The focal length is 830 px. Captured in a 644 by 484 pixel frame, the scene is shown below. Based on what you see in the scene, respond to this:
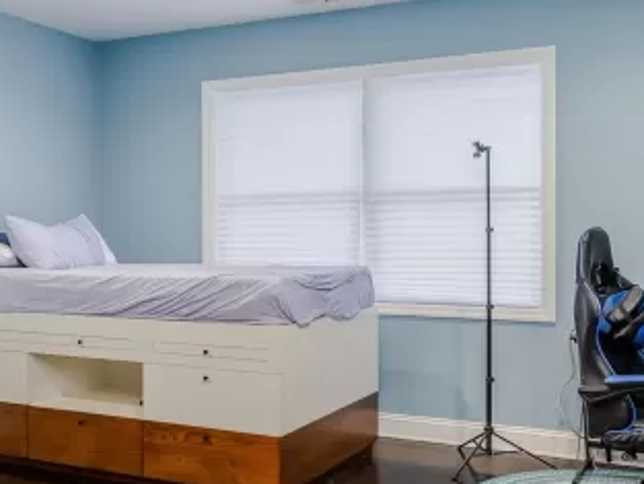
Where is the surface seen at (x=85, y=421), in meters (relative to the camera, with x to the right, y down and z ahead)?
(-1.14, 0.87, 4.00)

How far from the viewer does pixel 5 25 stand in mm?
5007

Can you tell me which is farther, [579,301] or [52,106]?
[52,106]

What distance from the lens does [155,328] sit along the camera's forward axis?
386 cm

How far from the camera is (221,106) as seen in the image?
5404 mm

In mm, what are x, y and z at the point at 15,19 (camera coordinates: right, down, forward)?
(-1876, -1358, 5086)

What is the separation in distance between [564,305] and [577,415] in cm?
57

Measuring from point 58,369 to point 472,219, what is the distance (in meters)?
2.38

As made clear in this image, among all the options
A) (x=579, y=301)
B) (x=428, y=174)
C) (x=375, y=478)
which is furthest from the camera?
(x=428, y=174)

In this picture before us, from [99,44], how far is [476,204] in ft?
9.48

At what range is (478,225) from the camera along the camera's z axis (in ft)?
15.3

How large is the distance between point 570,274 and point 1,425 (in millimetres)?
3060

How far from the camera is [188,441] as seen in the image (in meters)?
3.74

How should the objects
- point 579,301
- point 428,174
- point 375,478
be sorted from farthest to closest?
point 428,174 > point 375,478 > point 579,301

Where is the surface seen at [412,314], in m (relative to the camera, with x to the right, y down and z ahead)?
(0.52, 0.41, 4.78)

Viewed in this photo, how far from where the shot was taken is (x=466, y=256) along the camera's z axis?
185 inches

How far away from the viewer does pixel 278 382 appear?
3.55 m

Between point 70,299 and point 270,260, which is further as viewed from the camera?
point 270,260

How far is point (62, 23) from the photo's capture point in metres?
5.27

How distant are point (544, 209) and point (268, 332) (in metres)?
1.76

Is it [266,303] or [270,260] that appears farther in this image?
[270,260]

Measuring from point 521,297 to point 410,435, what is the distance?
3.31 ft

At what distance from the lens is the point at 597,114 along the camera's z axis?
14.3 ft
